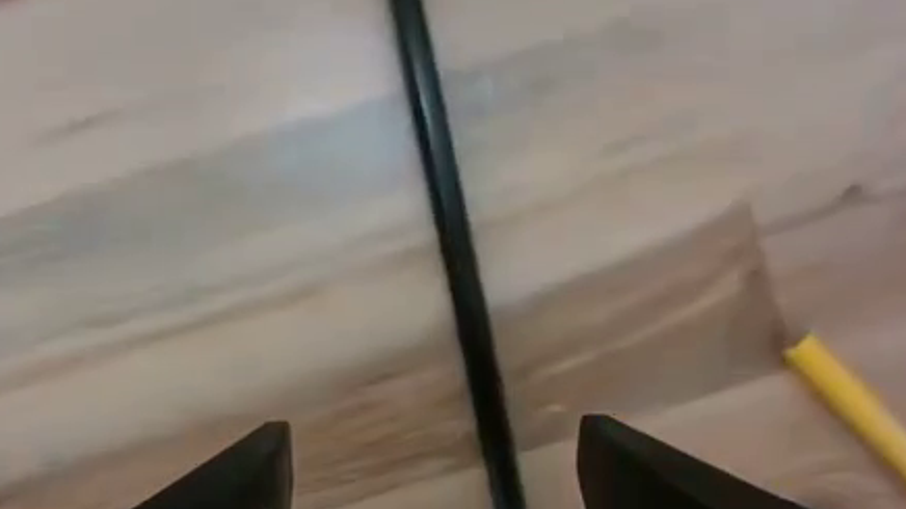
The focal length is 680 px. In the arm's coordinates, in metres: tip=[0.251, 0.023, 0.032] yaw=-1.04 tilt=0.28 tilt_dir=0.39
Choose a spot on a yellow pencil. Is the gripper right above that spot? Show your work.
Yellow pencil: pixel (855, 404)
Where the gripper would land: (407, 399)
Error right in the image ≈ 0.101 m
Error up in the image ≈ -0.001 m
Image right, in the arm's axes = (cos(yaw), sin(yaw)) = (cos(-1.04), sin(-1.04)) = (0.506, -0.862)
Image up, in the arm's axes = (-sin(yaw), cos(yaw)) = (0.862, 0.506)
Move = error right * image right + error up * image up = 0.101 * (0.506, -0.862) + (-0.001) * (0.862, 0.506) = (0.050, -0.088) m
New position = tip + move = (0.251, 0.023) + (0.050, -0.088) = (0.301, -0.065) m
Length of the move = sqrt(0.050^2 + (-0.088)^2) = 0.101 m
Lined up (within 0.02 m)? 0.101 >= 0.02, so no
